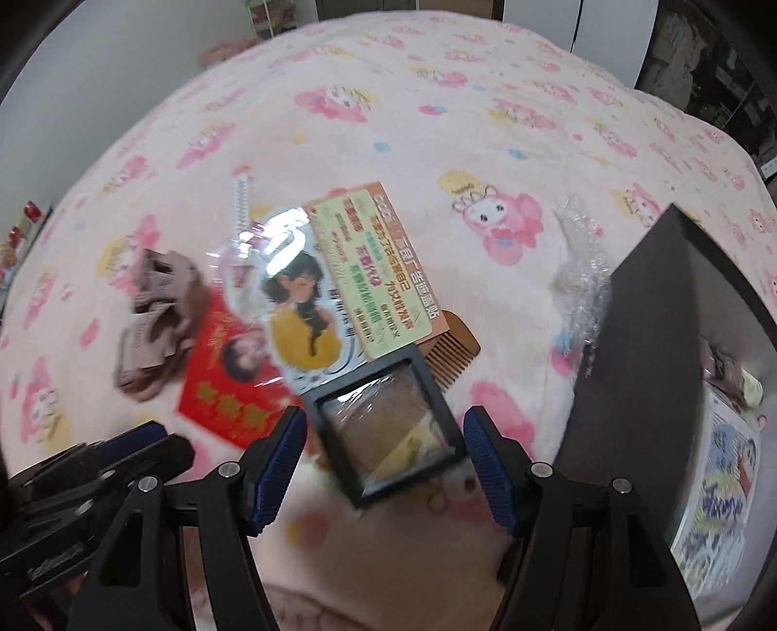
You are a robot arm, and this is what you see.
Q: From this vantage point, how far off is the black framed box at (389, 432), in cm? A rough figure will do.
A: 16 cm.
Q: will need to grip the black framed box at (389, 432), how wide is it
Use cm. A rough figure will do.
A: 7 cm.
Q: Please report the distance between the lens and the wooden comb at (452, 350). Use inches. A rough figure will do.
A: 7 in.
